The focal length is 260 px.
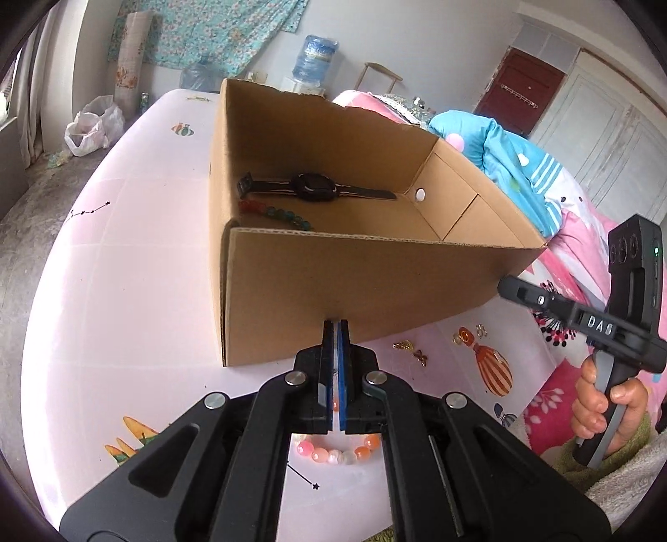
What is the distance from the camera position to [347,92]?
2.596 ft

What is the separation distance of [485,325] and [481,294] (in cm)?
7.8

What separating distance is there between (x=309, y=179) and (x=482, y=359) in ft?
0.91

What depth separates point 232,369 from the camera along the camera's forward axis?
13.9 cm

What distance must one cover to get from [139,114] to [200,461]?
2.03m

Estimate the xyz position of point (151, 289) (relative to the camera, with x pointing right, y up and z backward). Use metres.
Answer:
(-0.130, -0.017, -0.147)

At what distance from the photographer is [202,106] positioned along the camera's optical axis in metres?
0.39

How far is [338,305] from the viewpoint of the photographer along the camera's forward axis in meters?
0.12

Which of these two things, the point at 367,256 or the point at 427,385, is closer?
the point at 367,256

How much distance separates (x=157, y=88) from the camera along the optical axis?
45.26 inches

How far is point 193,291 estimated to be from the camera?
0.530 ft

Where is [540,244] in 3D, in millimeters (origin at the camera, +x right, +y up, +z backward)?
(219, 22, -207)

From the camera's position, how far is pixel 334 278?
9.7cm

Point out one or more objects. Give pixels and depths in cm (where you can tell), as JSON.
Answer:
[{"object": "open cardboard box", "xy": [333, 287], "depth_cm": 10.3}, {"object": "coloured bead bracelet", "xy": [274, 214]}, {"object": "pink-orange bead bracelet", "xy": [336, 454]}, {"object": "black watch", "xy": [313, 189], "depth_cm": 27.4}, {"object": "plastic bag", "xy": [89, 129]}]

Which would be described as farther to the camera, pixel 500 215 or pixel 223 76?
pixel 223 76

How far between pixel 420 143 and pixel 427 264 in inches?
10.45

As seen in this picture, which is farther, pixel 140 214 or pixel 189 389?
pixel 140 214

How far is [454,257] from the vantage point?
11.9cm
